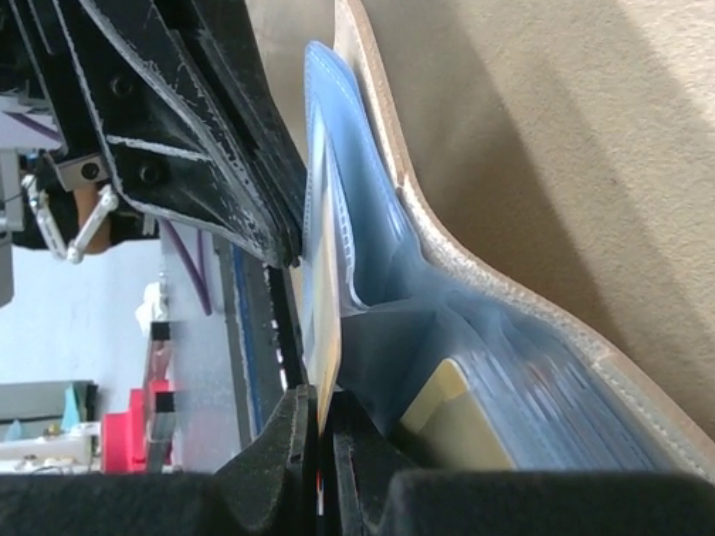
The camera's distance to the surface at (209, 58) comes out to 17.0 cm.
Relative to the camera, the surface at (707, 257) sits at a depth of 10.5 cm.
In camera coordinates, the surface at (91, 448) has a depth of 109.2 cm.
The distance between the lens and the surface at (392, 77) is 21.6 cm.
The range from the camera to the surface at (545, 420) is 11.7 cm.
